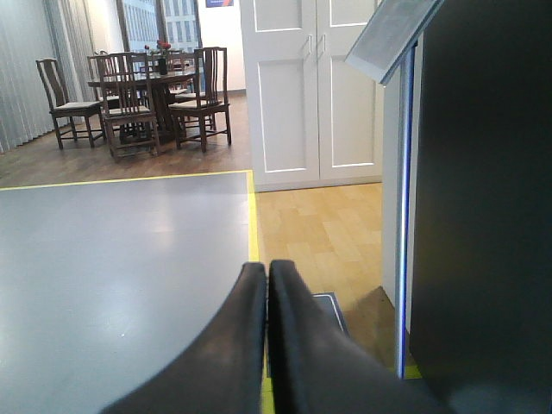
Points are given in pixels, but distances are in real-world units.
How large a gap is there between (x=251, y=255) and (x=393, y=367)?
2.867 feet

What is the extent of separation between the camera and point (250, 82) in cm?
286.9

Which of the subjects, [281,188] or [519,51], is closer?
[519,51]

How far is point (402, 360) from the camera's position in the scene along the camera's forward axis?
3.325 ft

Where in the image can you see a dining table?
(142, 82)

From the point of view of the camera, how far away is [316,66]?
287.8 cm

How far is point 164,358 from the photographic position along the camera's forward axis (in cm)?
145.9

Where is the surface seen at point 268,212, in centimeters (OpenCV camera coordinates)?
(3.1, 14.4, 270.9)

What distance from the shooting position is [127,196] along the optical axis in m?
3.117

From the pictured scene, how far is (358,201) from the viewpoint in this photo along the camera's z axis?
2766mm

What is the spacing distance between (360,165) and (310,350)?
124.24 inches

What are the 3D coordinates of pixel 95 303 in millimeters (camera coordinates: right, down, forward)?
(-712, 478, 1811)

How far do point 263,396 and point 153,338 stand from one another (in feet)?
1.661

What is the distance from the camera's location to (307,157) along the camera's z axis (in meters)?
3.119

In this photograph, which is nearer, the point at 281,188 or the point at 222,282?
the point at 222,282

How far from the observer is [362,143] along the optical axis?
3095 mm

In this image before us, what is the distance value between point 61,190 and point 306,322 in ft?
12.146

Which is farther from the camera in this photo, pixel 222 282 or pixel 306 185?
pixel 306 185
